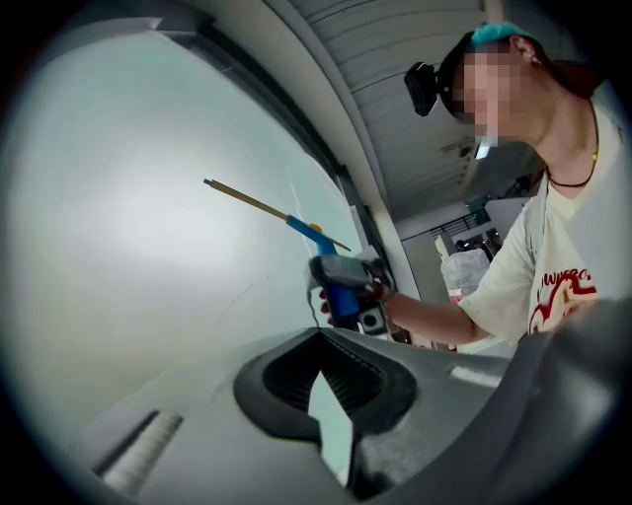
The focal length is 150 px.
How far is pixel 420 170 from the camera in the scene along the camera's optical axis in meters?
1.896

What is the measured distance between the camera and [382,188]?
6.579 feet

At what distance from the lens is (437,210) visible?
9.176ft

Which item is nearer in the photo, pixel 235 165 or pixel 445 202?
pixel 235 165

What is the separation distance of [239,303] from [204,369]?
0.096m

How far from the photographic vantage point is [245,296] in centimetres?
20.3

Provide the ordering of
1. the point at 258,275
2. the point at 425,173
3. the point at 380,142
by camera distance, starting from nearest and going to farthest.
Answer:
the point at 258,275 < the point at 380,142 < the point at 425,173

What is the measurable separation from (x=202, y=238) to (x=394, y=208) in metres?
3.332

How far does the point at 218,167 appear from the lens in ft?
0.749

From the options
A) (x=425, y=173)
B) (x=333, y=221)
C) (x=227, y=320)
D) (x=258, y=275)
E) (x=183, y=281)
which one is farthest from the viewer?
(x=425, y=173)

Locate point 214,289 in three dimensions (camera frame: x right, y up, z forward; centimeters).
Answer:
(-13.3, -4.8, 16.8)

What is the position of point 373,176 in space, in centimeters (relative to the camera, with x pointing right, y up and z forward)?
(69.1, 94.6, 164.7)

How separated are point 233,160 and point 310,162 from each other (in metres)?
0.562

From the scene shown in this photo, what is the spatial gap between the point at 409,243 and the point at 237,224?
2033mm

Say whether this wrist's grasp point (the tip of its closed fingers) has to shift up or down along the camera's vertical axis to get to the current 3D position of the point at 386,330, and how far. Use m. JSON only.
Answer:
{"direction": "down", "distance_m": 0.057}

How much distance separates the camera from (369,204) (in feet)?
7.046

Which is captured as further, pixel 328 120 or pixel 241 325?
pixel 328 120

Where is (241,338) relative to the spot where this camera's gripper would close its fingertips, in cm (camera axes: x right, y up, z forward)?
(-11.0, -6.3, 6.1)

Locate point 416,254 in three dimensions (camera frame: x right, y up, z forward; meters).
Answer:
(1.258, -0.027, 1.697)

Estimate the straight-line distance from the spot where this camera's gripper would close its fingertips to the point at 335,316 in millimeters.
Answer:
64

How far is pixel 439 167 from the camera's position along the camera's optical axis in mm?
1832

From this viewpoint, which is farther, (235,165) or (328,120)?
(328,120)

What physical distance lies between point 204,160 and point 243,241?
0.169 meters

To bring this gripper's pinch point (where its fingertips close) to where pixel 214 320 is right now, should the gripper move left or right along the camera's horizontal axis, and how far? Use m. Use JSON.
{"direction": "left", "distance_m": 0.134}

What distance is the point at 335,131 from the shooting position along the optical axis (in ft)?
3.459

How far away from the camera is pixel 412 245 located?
5.712ft

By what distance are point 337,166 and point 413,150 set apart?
1.193 m
